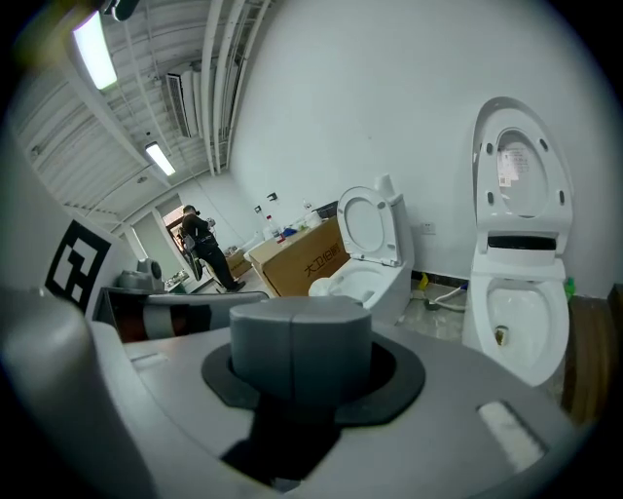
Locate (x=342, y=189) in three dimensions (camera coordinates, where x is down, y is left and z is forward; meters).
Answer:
(-0.451, -0.214, 1.091)

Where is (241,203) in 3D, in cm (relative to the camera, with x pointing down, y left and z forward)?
(-118.9, 196.0, 362.5)

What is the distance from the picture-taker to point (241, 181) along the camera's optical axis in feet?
9.759

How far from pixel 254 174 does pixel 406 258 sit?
2.524m

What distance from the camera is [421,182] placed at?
2.127 ft

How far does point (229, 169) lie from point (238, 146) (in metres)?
1.493

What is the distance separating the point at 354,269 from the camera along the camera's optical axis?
886mm

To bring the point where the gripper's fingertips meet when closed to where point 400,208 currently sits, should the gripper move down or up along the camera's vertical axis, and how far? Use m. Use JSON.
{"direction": "up", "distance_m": 0.234}

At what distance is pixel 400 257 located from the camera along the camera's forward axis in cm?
64.9

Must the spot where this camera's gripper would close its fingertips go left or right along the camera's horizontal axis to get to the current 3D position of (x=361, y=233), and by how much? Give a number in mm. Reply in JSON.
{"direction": "right", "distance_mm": 264}

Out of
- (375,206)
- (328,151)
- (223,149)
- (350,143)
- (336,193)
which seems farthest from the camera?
(223,149)

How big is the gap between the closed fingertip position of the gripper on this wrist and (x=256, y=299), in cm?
5.7

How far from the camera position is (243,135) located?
179.6cm

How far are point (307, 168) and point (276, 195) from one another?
35.27 inches

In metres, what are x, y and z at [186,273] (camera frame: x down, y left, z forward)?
(0.709, 3.499, 3.223)

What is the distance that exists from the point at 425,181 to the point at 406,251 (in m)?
0.390

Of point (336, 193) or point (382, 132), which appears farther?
point (336, 193)

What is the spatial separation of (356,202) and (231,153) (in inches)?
129.02

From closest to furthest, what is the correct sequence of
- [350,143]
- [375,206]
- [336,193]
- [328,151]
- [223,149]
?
[375,206] < [350,143] < [328,151] < [336,193] < [223,149]

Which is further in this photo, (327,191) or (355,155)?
(327,191)

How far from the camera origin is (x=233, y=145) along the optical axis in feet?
7.553

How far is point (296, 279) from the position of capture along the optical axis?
95.6 cm

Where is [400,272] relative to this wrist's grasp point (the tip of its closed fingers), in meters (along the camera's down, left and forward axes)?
(0.070, -0.428, 0.550)

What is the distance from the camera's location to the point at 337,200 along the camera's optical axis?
3.919ft

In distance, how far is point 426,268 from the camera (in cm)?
88.3

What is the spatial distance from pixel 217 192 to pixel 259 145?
247.6 cm

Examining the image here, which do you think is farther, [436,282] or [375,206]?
[436,282]
